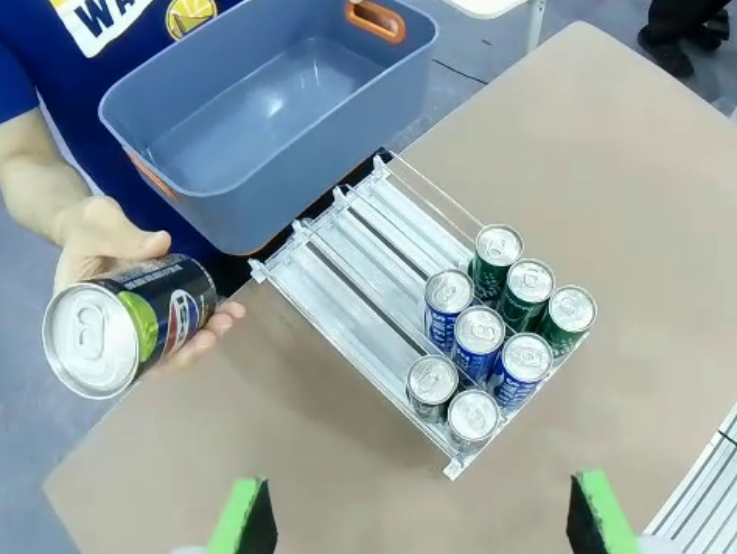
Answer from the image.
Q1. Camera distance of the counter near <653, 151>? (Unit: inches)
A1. 31.0 in

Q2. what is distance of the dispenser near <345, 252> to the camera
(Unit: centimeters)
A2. 75.2 cm

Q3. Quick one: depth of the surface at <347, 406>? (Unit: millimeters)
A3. 671 mm

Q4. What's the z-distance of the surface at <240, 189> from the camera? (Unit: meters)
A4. 0.432 m

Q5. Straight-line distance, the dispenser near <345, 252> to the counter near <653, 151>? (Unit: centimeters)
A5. 50.5 cm

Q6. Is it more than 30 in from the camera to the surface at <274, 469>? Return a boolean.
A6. False

